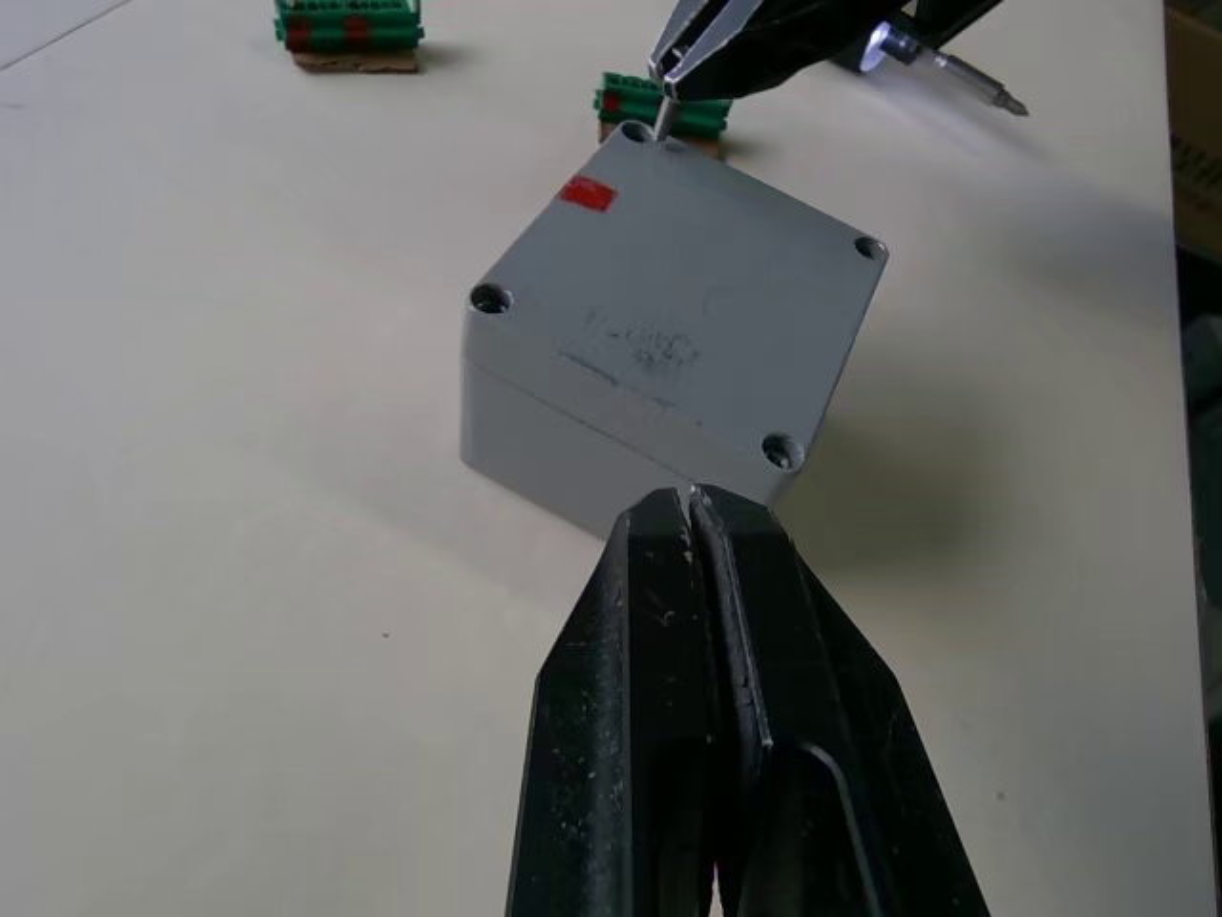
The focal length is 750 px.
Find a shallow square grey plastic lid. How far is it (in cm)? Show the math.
Pixel: (707, 295)
Edge pixels: (525, 231), (837, 377)
Span in the image = √((837 - 525)² + (377 - 231)²) = 344 px
Real span ≈ 7.1 cm
Distance = focal length · real span / span in the image = 750 · 7.1 / 344 = 15.5 cm
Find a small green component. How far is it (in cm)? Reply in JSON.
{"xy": [625, 96], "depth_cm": 25.8}
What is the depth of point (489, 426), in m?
0.170
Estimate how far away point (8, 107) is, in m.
0.221
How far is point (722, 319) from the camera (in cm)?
15.6
